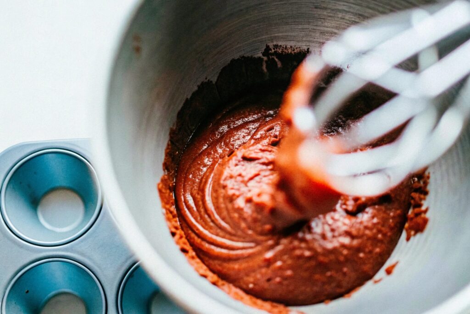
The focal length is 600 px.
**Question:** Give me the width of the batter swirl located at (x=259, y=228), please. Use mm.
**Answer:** About 150 millimetres.

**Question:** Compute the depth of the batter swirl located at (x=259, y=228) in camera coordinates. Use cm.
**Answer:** About 39.5 centimetres.

